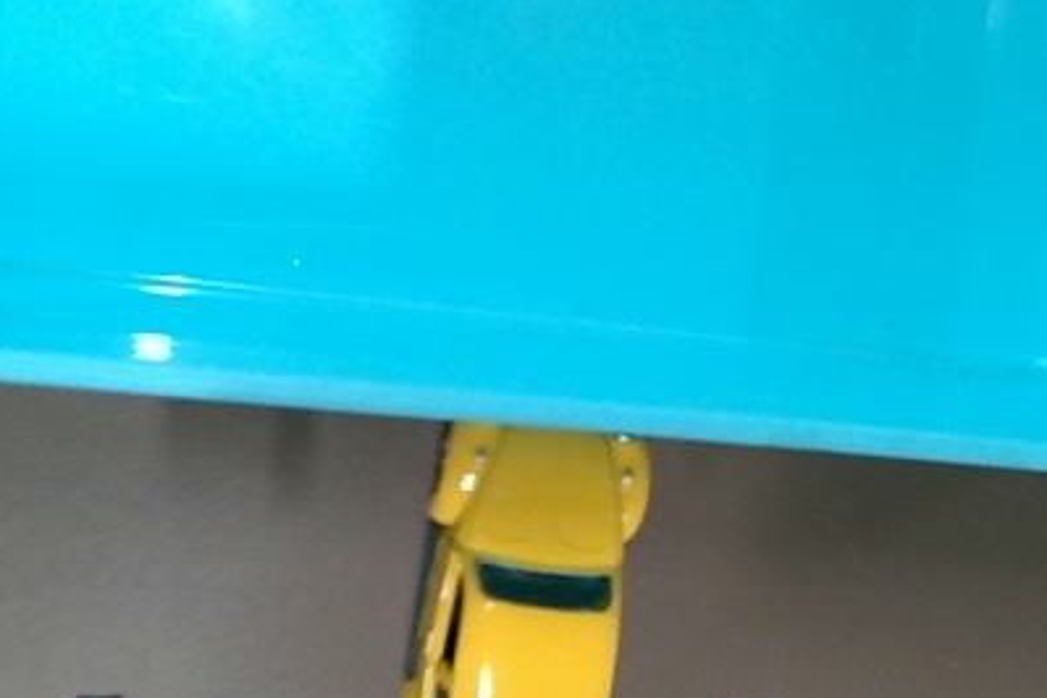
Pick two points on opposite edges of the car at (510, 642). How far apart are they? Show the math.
Actual size ~ 4.7 cm
Edges: (416, 629), (618, 659)
Size in the image = sqrt((618 - 416)**2 + (659 - 629)**2) = 204 px
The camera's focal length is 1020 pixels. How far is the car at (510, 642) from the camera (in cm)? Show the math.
Depth = focal length * actual size / size in the image = 1020 * 4.7 / 204 = 23.5 cm
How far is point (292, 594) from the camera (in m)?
0.237
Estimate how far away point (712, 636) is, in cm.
25.2
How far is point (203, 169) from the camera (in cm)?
22.5
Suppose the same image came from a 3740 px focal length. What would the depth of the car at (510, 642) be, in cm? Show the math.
Depth = focal length * actual size / size in the image = 3740 * 4.7 / 204 = 86.2 cm
